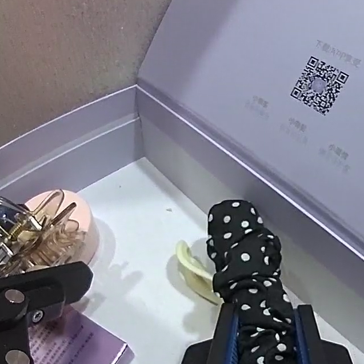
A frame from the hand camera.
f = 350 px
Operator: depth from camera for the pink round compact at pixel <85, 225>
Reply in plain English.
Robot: In this image, the depth of the pink round compact at pixel <85, 225> is roughly 7.0 in.
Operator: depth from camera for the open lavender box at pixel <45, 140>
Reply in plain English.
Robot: In this image, the depth of the open lavender box at pixel <45, 140> is roughly 7.5 in.
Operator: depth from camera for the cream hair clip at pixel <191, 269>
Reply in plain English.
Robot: In this image, the depth of the cream hair clip at pixel <191, 269> is roughly 6.4 in.
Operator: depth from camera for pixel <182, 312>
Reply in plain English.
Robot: In this image, the depth of pixel <182, 312> is roughly 6.4 in.
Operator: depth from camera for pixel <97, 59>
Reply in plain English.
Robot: In this image, the depth of pixel <97, 59> is roughly 7.6 in.
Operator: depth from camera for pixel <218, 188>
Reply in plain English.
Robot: In this image, the depth of pixel <218, 188> is roughly 6.8 in.
